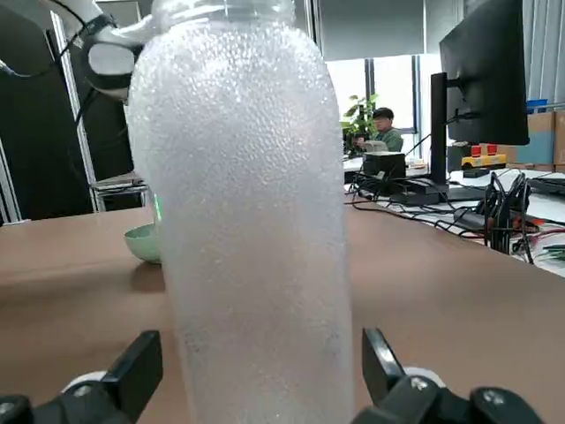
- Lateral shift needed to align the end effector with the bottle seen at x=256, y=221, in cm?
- left by 0.1 centimeters
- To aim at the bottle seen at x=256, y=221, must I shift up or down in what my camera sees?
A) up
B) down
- A) up
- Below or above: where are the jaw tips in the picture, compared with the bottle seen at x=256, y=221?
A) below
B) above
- A) below
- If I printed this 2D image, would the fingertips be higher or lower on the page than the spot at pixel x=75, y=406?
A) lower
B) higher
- B) higher
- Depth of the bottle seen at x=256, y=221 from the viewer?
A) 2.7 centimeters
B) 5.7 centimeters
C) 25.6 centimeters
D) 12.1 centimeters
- D) 12.1 centimeters
